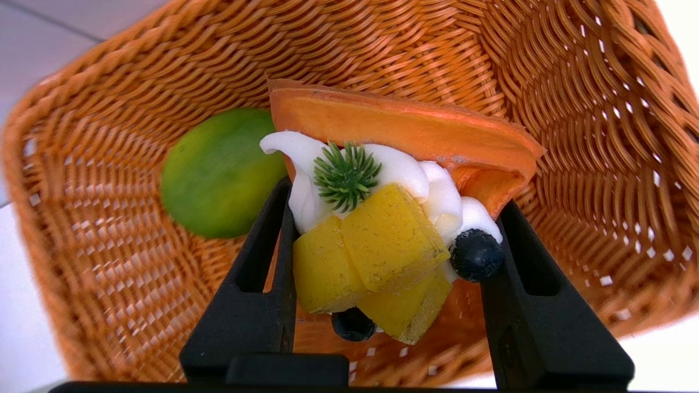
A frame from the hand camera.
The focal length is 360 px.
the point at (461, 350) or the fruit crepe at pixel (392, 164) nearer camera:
The fruit crepe at pixel (392, 164)
